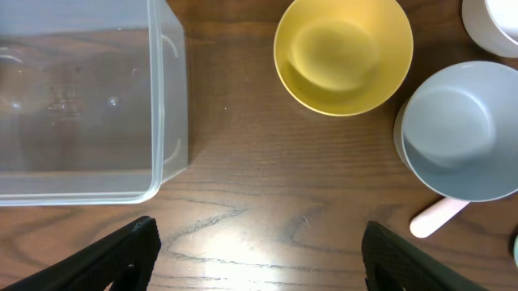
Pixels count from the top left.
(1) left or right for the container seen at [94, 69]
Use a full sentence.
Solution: To reach the container seen at [94, 69], the hand has to go left.
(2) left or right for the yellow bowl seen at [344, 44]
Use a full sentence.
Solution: To reach the yellow bowl seen at [344, 44], the hand has to go right.
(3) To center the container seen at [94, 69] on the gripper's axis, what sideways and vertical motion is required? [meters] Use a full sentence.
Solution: In the gripper's own frame, pointing the fingers straight at the container seen at [94, 69] calls for a shift of 0.184m to the left and 0.026m up.
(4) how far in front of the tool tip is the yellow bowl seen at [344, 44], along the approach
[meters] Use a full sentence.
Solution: The forward distance from the fingertips along the gripper's axis to the yellow bowl seen at [344, 44] is 0.216m.
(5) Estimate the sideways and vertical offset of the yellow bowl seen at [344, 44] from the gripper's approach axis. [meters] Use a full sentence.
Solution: The alignment correction needed for the yellow bowl seen at [344, 44] in the gripper frame is 0.089m to the right and 0.053m up.
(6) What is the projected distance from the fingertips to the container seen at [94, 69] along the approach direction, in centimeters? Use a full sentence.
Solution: The container seen at [94, 69] lies ahead of the gripper tips, along the gripper axis, by 22.8cm.
